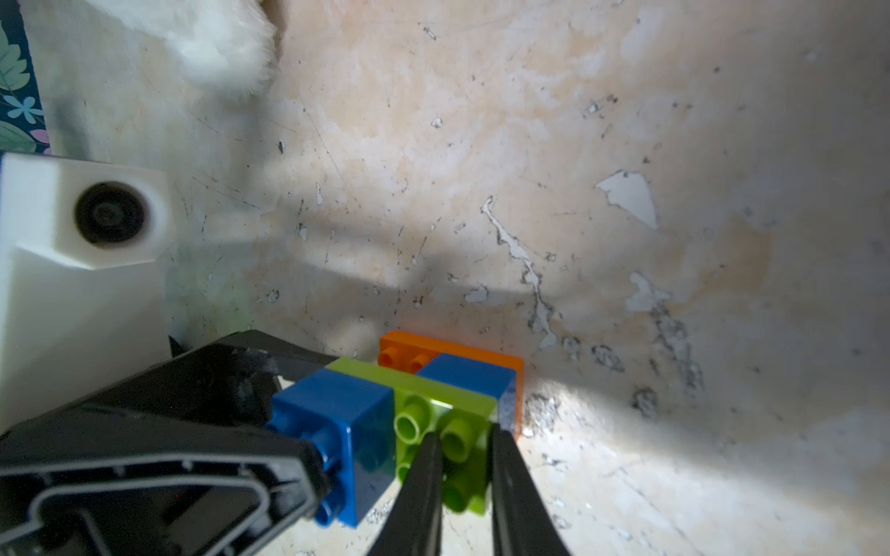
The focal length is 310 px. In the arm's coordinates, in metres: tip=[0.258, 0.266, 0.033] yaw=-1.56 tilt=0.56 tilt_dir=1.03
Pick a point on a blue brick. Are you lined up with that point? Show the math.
Blue brick: pixel (338, 410)
Where the gripper would land: (459, 449)
Error right in the picture ≈ -0.030 m
Error up in the picture ≈ 0.013 m
Picture right, in the arm's axes = (cos(yaw), sin(yaw)) = (cos(-1.56), sin(-1.56)) = (0.011, -1.000)
Picture up, in the arm's axes = (-sin(yaw), cos(yaw)) = (1.000, 0.011)
Move = error right × picture right + error up × picture up = -0.030 × (0.011, -1.000) + 0.013 × (1.000, 0.011) = (0.013, 0.030) m
Goal = tip + move = (0.258, 0.266) + (0.013, 0.030) = (0.271, 0.296) m
Length of the move = √(0.013² + 0.030²) = 0.033 m
Lined up (within 0.02 m)? 0.033 ≥ 0.02, so no
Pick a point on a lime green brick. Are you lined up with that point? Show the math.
Lime green brick: pixel (434, 406)
Where the gripper would land: (459, 449)
Error right in the picture ≈ -0.005 m
Error up in the picture ≈ 0.015 m
Picture right, in the arm's axes = (cos(yaw), sin(yaw)) = (cos(-1.56), sin(-1.56)) = (0.011, -1.000)
Picture up, in the arm's axes = (-sin(yaw), cos(yaw)) = (1.000, 0.011)
Move = error right × picture right + error up × picture up = -0.005 × (0.011, -1.000) + 0.015 × (1.000, 0.011) = (0.015, 0.005) m
Goal = tip + move = (0.258, 0.266) + (0.015, 0.005) = (0.273, 0.271) m
Length of the move = √(0.015² + 0.005²) = 0.016 m
Lined up (within 0.02 m)? 0.016 < 0.02, so yes
